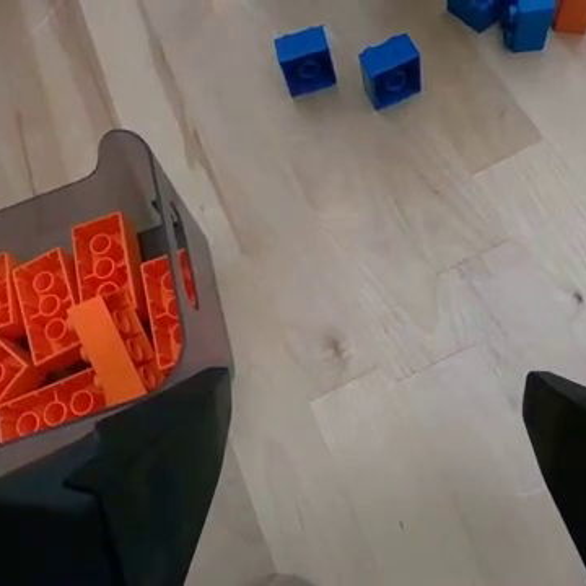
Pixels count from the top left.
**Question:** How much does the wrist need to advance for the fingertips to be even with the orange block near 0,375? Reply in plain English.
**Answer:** Moving straight along its axis, the tool tip reaches the level of the orange block near 0,375 after 16.4 cm.

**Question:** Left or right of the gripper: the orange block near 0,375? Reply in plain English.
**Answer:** To grasp the orange block near 0,375, the jaws have to slide left.

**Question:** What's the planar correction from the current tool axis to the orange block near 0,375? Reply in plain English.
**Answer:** To line the gripper up with the orange block near 0,375 in its own frame, it should move 19.9 cm to the left and 8.9 cm down.

